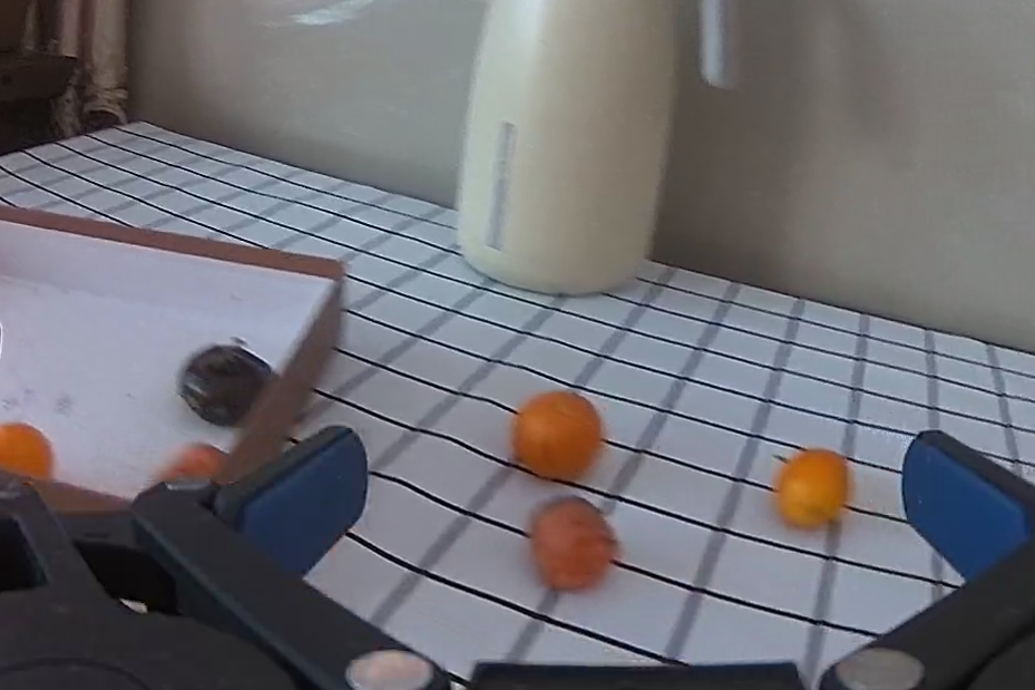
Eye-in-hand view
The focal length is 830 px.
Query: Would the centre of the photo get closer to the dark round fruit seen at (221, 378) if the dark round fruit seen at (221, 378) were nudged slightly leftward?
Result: no
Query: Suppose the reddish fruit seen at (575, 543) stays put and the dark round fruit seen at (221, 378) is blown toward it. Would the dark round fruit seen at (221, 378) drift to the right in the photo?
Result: yes
